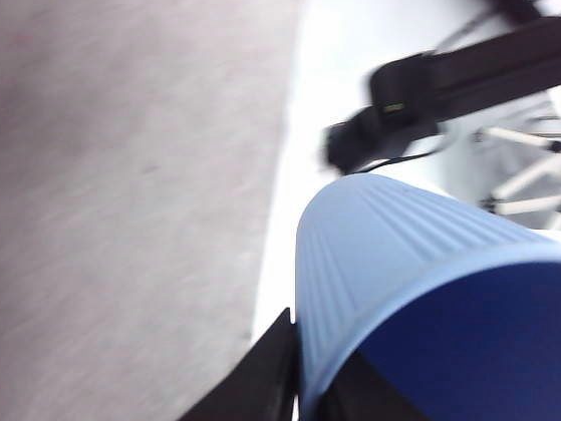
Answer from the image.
how far is the surface at [23, 273] from the surface at [531, 281] in real life
(Unit: inches) No need to be exact. Say it as you would aloud.
Twelve inches.
Order the surface at [324, 154] and the surface at [531, 281] by distance to the camera: which is closest?
The surface at [531, 281].
Which is farther out, the surface at [269, 48] or the surface at [360, 132]?
The surface at [269, 48].
Tell me the distance between the surface at [269, 48] and the surface at [324, 154]. (Unit: inches) No need to be exact. Say it as you would aloud.
Six inches.
Give me the depth of the surface at [23, 273]. (Unit: inches) No need to be exact. Say it as you would aloud.
Twelve inches.
distance camera the surface at [34, 93]
(Unit: inches) No need to be exact. Say it as you would aloud.
Fourteen inches.
